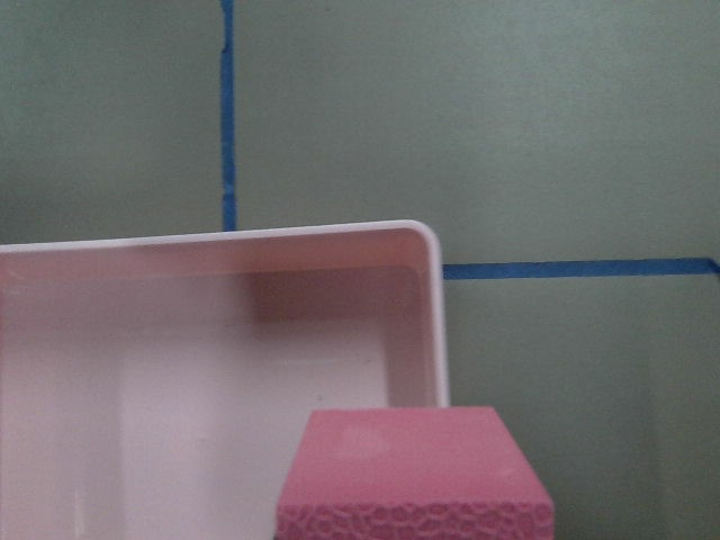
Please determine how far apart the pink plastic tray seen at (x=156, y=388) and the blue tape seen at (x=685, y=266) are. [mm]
352
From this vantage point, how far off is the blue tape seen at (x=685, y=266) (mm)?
320
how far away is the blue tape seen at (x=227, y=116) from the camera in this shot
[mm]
369
